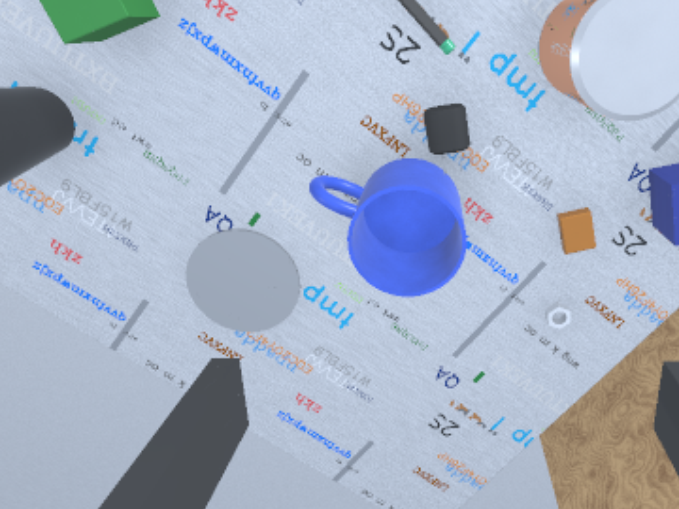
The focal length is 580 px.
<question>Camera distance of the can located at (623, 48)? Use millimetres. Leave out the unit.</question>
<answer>298</answer>
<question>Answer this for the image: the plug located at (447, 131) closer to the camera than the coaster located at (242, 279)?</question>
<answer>Yes.</answer>
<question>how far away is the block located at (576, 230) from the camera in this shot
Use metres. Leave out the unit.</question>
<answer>0.438</answer>
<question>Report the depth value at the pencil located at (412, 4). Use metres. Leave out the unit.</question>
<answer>0.401</answer>
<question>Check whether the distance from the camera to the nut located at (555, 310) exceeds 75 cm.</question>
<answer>No.</answer>
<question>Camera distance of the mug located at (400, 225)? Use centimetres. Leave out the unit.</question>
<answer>46.8</answer>
